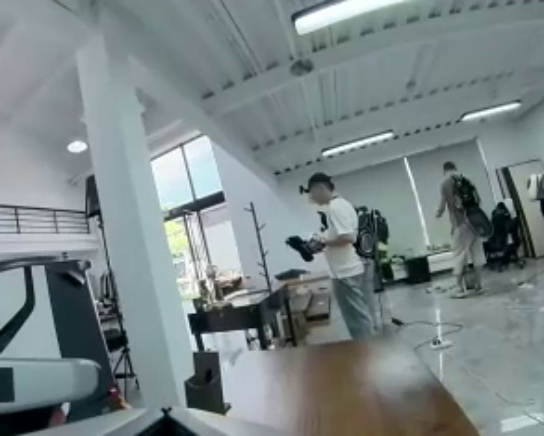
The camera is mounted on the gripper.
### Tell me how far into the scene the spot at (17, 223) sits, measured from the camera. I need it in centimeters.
467.0 centimeters

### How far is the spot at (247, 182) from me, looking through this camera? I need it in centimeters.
631.6 centimeters

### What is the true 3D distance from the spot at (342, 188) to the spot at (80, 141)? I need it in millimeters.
5825 millimeters

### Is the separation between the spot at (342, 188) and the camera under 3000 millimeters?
nope

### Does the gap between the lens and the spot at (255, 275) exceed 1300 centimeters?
nope

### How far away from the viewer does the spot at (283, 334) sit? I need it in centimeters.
308.9 centimeters

